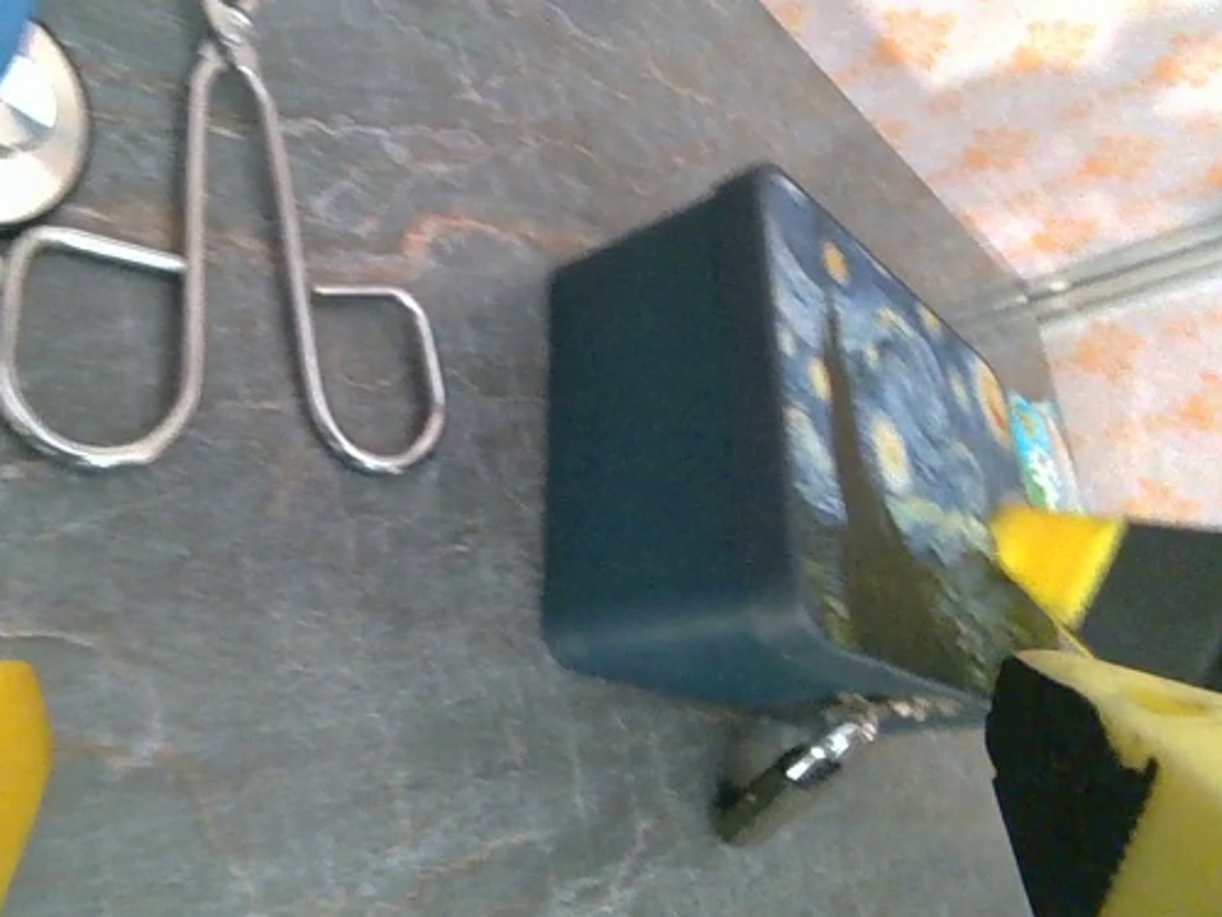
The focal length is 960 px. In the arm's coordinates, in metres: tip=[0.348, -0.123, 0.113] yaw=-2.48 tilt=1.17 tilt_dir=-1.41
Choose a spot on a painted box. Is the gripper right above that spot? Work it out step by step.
Painted box: at (685, 460)
Going straight down, the gripper lands at: (48, 766)
Offset right in the picture: about 0.114 m
Offset up in the picture: about 0.071 m
Picture right, in the arm's axes = (cos(yaw), sin(yaw)) = (cos(-2.48), sin(-2.48)) = (-0.789, -0.614)
Picture up, in the arm's axes = (-sin(yaw), cos(yaw)) = (0.614, -0.789)
Move = offset right * picture right + offset up * picture up = 0.114 * (-0.789, -0.614) + 0.071 * (0.614, -0.789) = (-0.046, -0.126) m
New position = tip + move = (0.348, -0.123) + (-0.046, -0.126) = (0.302, -0.249) m
Length of the move = sqrt((-0.046)^2 + (-0.126)^2) = 0.134 m
Lined up (within 0.02 m)? 0.134 >= 0.02, so no
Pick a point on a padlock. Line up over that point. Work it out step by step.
Padlock: at (797, 771)
Going straight down, the gripper lands at: (48, 766)
Offset right in the picture: about 0.196 m
Offset up in the picture: about 0.007 m
Picture right, in the arm's axes = (cos(yaw), sin(yaw)) = (cos(-2.48), sin(-2.48)) = (-0.789, -0.614)
Picture up, in the arm's axes = (-sin(yaw), cos(yaw)) = (0.614, -0.789)
Move = offset right * picture right + offset up * picture up = 0.196 * (-0.789, -0.614) + 0.007 * (0.614, -0.789) = (-0.150, -0.126) m
New position = tip + move = (0.348, -0.123) + (-0.150, -0.126) = (0.198, -0.249) m
Length of the move = sqrt((-0.150)^2 + (-0.126)^2) = 0.196 m
Lined up before the move (within 0.02 m)? 0.196 >= 0.02, so no
